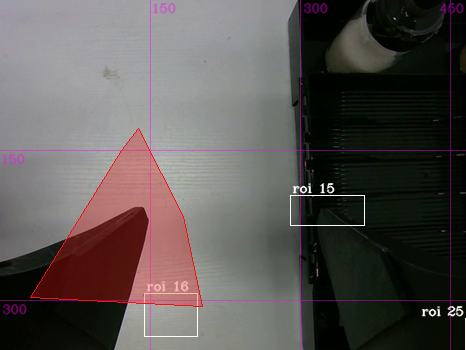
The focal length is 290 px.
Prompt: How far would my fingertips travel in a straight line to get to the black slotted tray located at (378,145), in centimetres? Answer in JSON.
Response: {"result_cm": 25.9}

